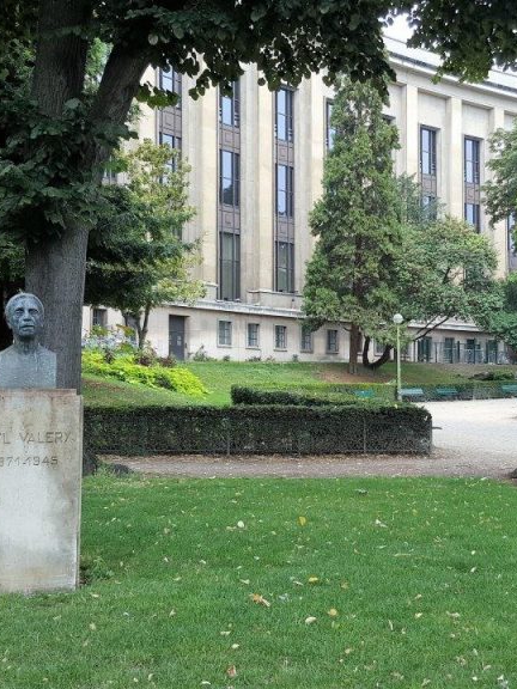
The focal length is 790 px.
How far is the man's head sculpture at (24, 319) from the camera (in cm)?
612.1
